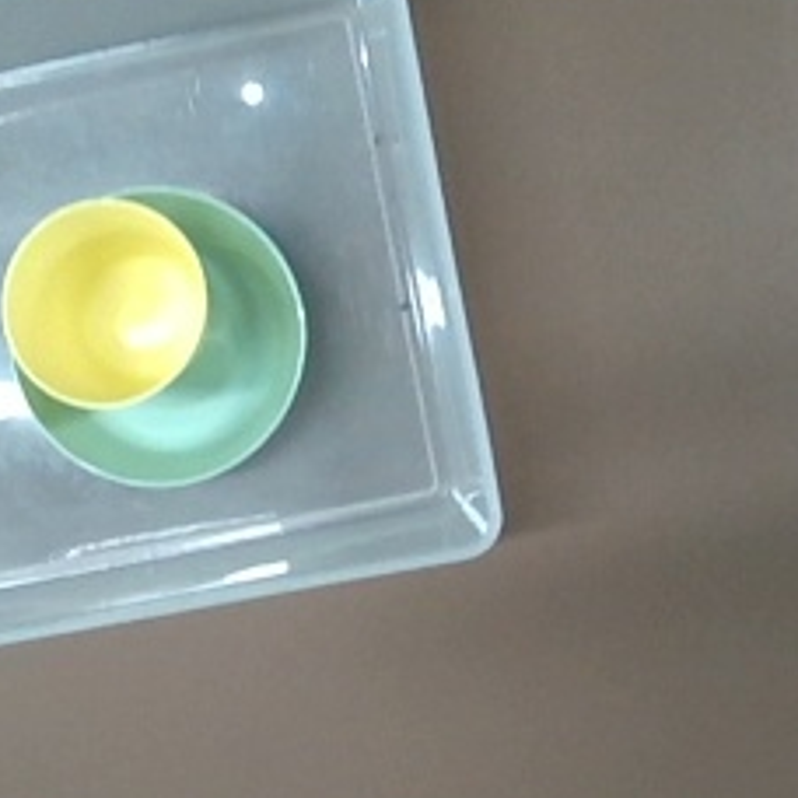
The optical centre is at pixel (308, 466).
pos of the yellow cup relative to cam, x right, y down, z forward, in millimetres (-77, -72, 517)
